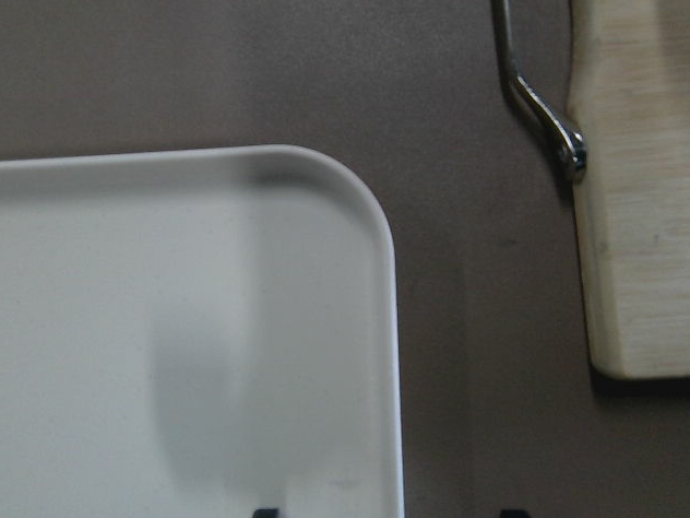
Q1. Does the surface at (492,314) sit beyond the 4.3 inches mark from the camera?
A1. Yes

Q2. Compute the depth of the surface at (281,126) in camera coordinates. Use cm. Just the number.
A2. 16

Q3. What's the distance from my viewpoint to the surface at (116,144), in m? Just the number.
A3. 0.17

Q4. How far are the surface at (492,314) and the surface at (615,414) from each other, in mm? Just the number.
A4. 46

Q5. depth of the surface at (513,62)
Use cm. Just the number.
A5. 16

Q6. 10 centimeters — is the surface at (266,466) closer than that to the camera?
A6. No

